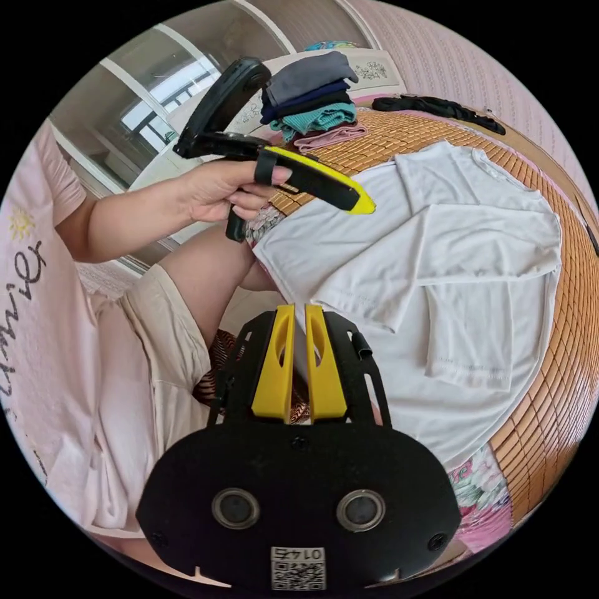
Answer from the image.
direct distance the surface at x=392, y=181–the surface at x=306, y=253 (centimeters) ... 24.3
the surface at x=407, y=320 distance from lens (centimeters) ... 19.2
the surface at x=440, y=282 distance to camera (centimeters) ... 18.2
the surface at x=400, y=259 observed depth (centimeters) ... 21.6
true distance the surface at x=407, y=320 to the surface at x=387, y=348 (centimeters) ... 4.2
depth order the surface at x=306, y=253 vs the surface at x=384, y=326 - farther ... surface at x=306, y=253
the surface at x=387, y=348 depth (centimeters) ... 19.3
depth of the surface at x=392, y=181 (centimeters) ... 27.3
